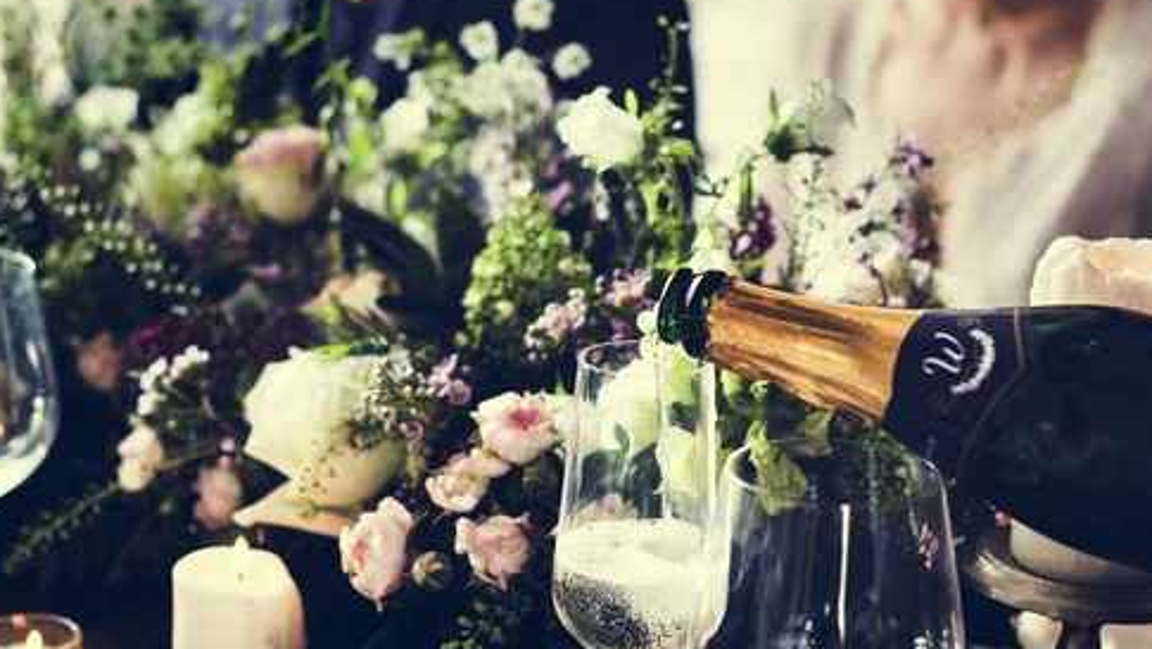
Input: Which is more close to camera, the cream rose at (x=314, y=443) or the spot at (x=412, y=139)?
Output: The cream rose at (x=314, y=443)
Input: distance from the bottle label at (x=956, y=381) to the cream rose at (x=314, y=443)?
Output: ~304 mm
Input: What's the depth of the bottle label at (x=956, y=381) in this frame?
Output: ~1042 mm
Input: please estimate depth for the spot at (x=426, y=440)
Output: ~1153 mm
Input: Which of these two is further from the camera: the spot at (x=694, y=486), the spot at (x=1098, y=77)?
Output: The spot at (x=1098, y=77)
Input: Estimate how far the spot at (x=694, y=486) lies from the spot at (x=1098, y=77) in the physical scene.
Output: ~884 mm
